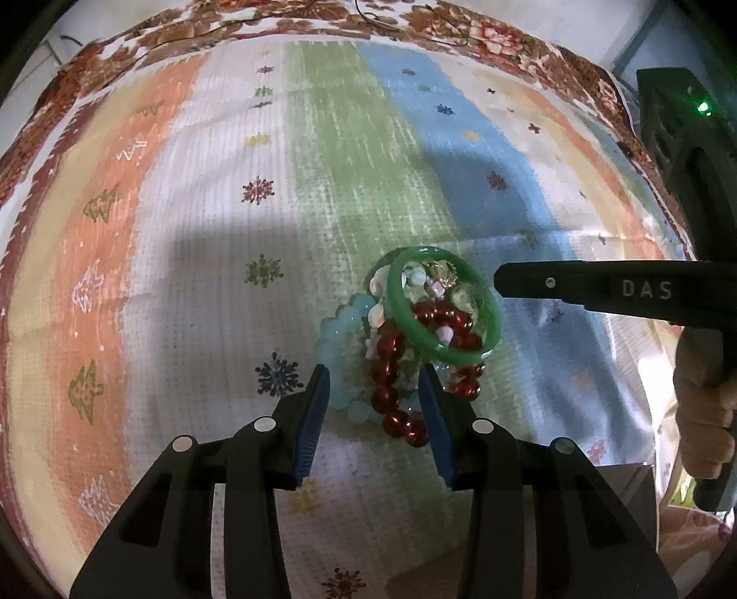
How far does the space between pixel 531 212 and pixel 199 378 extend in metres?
0.268

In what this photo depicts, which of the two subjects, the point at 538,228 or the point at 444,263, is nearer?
the point at 444,263

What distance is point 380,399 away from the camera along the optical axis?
0.414 feet

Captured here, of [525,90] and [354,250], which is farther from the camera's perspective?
[525,90]

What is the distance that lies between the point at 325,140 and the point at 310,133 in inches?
0.63

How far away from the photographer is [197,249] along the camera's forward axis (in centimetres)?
14.0

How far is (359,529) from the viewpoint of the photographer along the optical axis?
0.105 m

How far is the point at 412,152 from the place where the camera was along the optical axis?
8.11 inches

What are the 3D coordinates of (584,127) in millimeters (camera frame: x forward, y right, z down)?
(407, 473, -398)

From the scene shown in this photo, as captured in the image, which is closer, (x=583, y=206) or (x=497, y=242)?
(x=497, y=242)

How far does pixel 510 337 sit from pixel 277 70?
36.5 cm

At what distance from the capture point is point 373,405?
12.9 cm

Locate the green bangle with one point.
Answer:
[445,307]

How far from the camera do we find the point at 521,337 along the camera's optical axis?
16.4 centimetres

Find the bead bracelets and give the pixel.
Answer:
(392, 392)

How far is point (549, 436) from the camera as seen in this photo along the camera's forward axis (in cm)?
14.2

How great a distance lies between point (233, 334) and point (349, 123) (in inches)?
7.64

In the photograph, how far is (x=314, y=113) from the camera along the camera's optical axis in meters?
0.206

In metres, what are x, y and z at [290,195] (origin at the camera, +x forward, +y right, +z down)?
(0.167, -0.053, -0.070)
